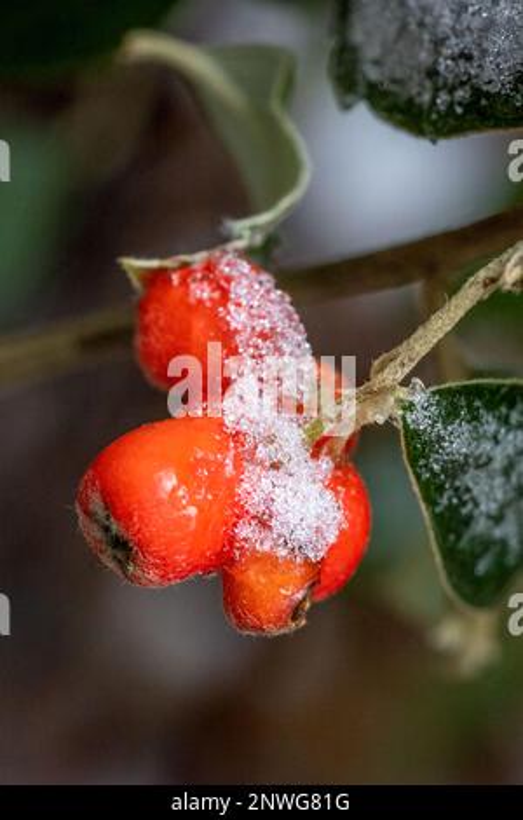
the red berry near [213, 316] depth value = 100 millimeters
the cluster of red berry near [224, 464] distance from viewpoint = 91 millimeters
the red berry near [213, 316] to the cluster of red berry near [224, 464] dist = 12 millimeters
camera range to pixel [264, 147] = 126 millimeters
straight-line distance pixel [260, 454] to pixel [138, 456] = 6 millimeters
